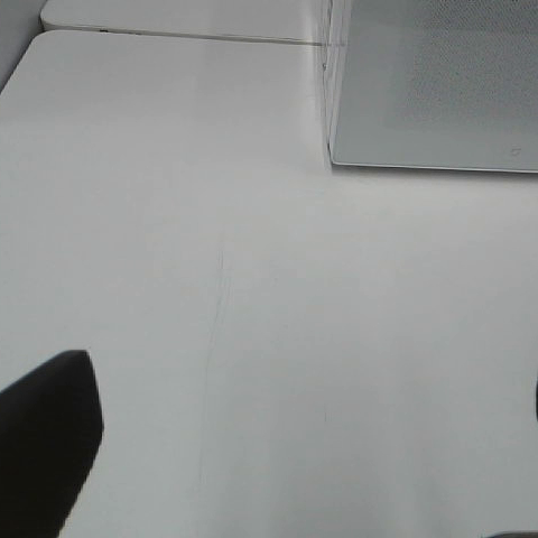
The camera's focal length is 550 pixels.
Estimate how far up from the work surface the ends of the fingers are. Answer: The tips are 10 inches up.
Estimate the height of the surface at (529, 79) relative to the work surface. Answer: Its height is 5 inches.
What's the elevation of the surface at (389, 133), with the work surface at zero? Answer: Its height is 2 inches.
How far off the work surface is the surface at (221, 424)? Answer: Its height is 0 inches.
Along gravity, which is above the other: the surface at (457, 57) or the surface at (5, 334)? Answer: It's the surface at (457, 57).
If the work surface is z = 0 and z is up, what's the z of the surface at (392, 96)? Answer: Its height is 4 inches.
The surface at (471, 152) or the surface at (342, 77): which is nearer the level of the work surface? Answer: The surface at (471, 152) is lower.
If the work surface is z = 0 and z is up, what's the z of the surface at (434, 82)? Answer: It's 4 inches up.
